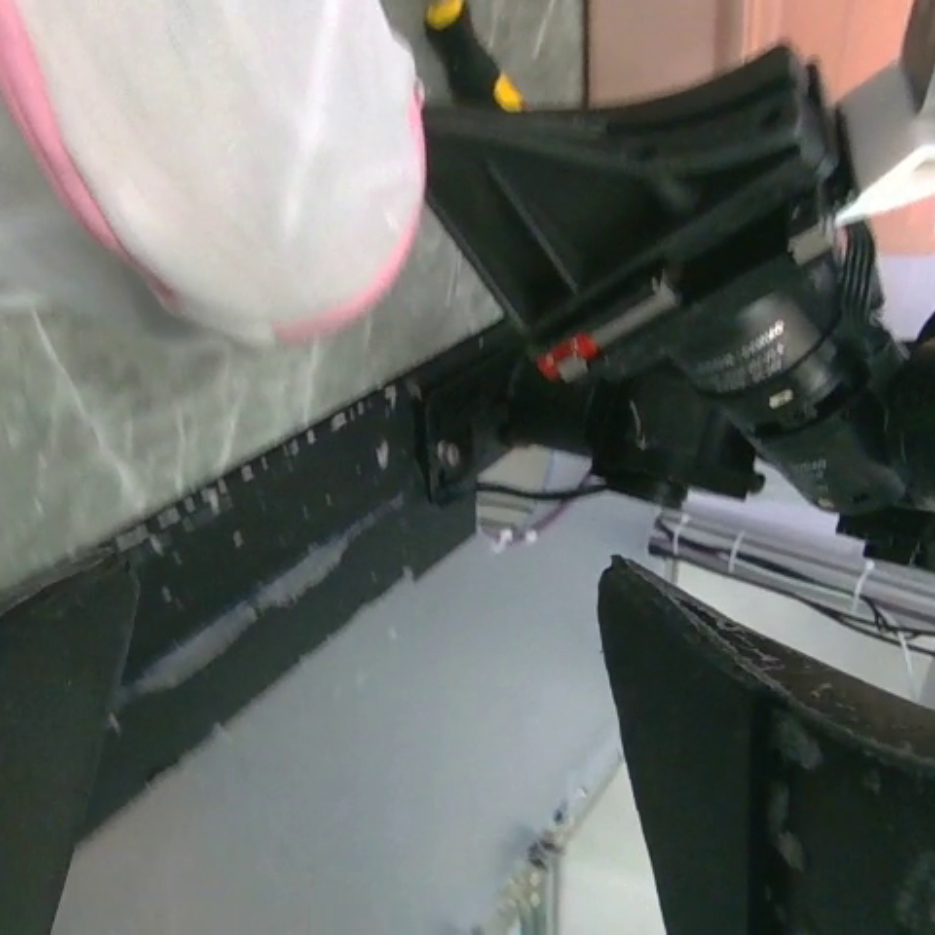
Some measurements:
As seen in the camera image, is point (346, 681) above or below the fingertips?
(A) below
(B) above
(A) below
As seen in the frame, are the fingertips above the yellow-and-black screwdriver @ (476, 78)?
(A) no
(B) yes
(A) no
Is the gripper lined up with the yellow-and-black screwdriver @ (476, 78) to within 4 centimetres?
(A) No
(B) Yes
(A) No
